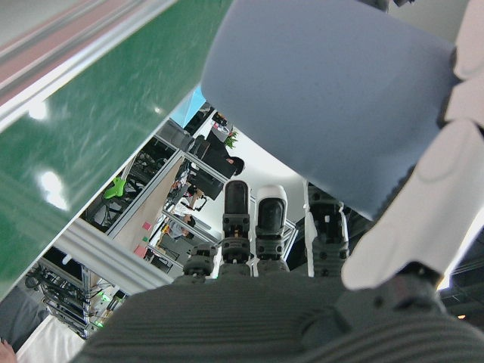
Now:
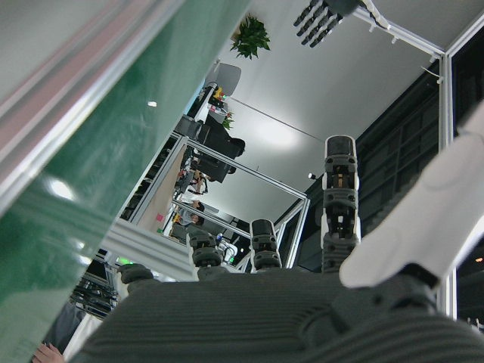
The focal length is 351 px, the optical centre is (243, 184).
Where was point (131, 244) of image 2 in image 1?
[91, 250]
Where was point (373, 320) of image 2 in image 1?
on the gripper
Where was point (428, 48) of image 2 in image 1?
hidden
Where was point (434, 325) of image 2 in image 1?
on the gripper
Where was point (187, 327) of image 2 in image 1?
on the gripper
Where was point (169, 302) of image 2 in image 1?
on the gripper
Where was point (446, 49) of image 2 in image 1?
hidden
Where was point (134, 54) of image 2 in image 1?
[87, 64]
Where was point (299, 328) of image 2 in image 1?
on the gripper
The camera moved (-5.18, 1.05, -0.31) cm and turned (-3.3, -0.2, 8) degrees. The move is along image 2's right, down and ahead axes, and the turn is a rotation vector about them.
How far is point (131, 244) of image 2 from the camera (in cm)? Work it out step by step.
In image 1: (91, 250)
Lens distortion: small
Without the rotation = (91, 250) rotated by (3.3, 0.2, -8) degrees = (103, 249)
Shift in x = 103 - 131 = -28 px
Pixels from centre = 103 - 243 = -140 px
Depth = (focal length · move right - pixels from centre · move ahead) / shift = (351 · (-5.18) - (-140) · (-0.31)) / (-28) = (-1818.18 - 43.4) / (-28) = -1861.58 / (-28) = 66.5 cm
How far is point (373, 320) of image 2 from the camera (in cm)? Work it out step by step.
In image 1: it moves with the camera, so can't triangulate
Estimated depth ≈ 6.5 cm
